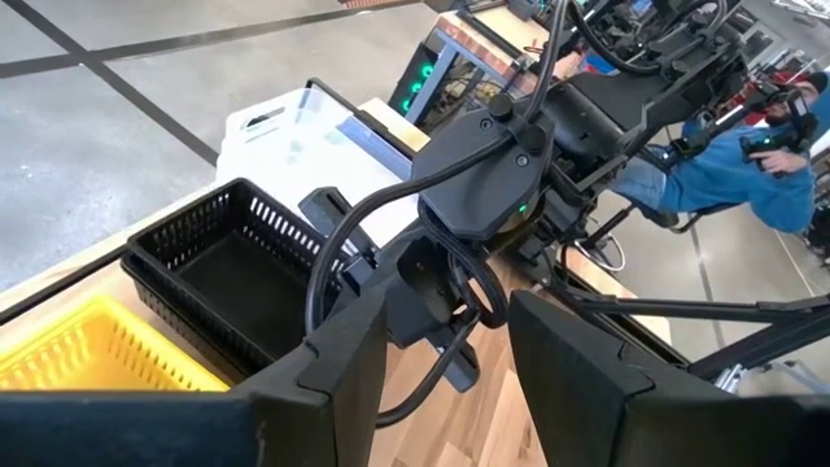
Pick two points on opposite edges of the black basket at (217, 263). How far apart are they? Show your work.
Physical span ≈ 14.6 cm
Edges: (182, 332), (282, 206)
Apparent span = sqrt((282 - 182)^2 + (332 - 206)^2) = 161 px
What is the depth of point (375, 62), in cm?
297.9
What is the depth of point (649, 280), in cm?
275.0
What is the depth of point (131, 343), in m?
0.296
